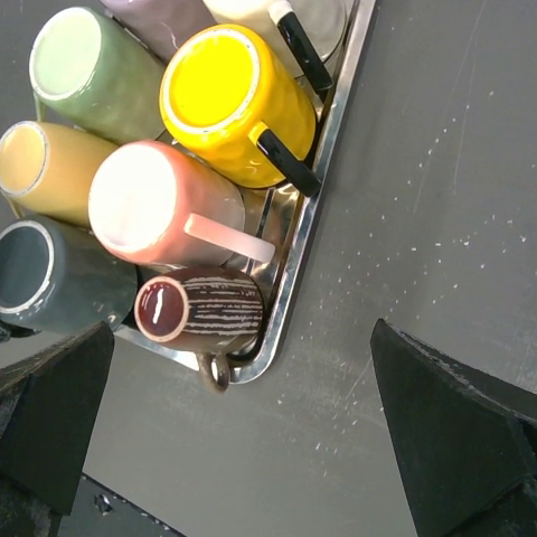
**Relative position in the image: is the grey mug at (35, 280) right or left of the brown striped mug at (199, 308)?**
Left.

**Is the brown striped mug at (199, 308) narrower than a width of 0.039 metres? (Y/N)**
N.

